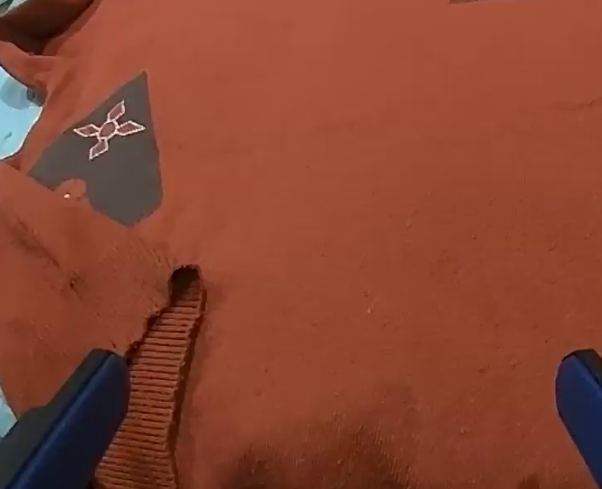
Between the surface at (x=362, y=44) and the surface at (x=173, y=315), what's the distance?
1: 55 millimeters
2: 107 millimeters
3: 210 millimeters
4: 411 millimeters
3
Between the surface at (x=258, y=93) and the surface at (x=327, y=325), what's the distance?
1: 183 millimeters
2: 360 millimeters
1
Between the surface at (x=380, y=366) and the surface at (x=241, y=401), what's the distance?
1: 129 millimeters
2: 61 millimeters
2
